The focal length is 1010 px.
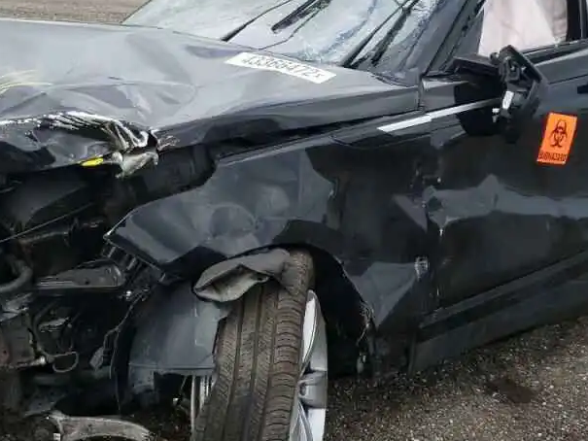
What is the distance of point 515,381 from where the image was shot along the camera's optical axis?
392 cm

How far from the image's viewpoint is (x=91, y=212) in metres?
2.73

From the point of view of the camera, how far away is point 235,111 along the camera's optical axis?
2.71m

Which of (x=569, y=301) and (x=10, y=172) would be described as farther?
(x=569, y=301)

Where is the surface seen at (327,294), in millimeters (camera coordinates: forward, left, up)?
(3026, -99, -223)

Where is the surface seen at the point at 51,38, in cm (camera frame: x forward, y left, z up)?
(317, 76, 57)

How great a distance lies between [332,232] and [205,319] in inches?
17.3

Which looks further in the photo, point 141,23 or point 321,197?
point 141,23

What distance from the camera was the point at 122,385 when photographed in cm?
293

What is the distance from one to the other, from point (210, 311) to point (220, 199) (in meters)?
0.31

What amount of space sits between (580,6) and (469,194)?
43.5 inches

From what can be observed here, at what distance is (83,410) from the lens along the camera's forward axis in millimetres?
3070

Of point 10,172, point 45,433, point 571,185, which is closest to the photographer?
point 10,172

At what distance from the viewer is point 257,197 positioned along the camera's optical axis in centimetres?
272

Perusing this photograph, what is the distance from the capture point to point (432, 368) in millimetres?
3967

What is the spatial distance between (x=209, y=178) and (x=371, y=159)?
538 mm

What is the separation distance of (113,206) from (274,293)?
490mm

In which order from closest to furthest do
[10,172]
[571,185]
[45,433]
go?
1. [10,172]
2. [45,433]
3. [571,185]

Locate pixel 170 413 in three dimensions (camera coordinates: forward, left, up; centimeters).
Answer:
(338, 42, -65)

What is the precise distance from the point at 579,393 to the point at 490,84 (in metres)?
1.33

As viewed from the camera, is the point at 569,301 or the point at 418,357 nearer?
the point at 418,357

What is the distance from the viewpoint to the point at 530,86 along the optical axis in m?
3.24

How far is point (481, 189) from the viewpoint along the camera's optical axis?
331 cm
